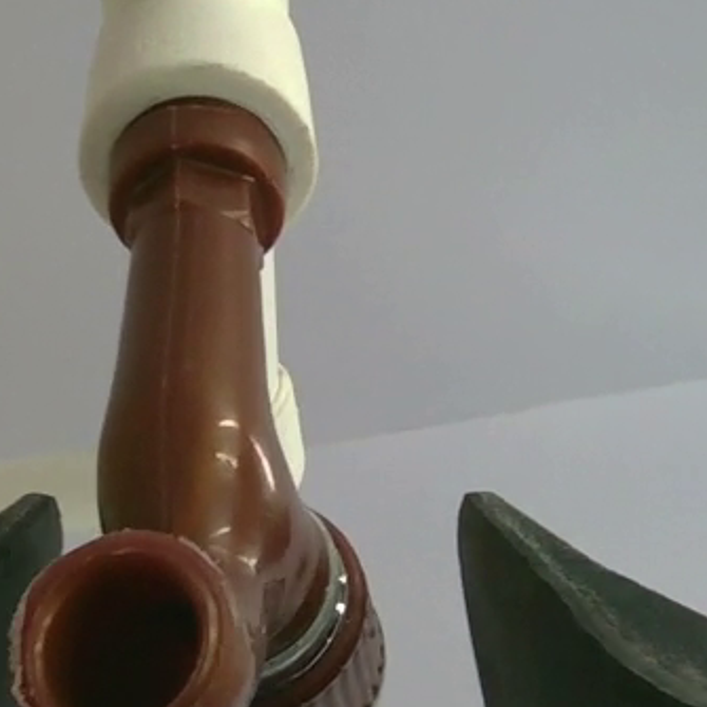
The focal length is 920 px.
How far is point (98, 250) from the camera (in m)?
0.571
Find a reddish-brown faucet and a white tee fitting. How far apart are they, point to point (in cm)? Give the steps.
Reddish-brown faucet: pixel (201, 418), depth ≈ 10.9 cm
White tee fitting: pixel (197, 39), depth ≈ 13.4 cm
Difference in the image plane ≈ 5.5 cm
Depth difference = 13.4 - 10.9 = 2.5 cm
Straight-line distance = √(difference in the image plane² + depth difference²) = √(5.5² + 2.5²) = 6.0 cm
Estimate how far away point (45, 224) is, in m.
0.553
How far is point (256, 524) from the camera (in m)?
0.104
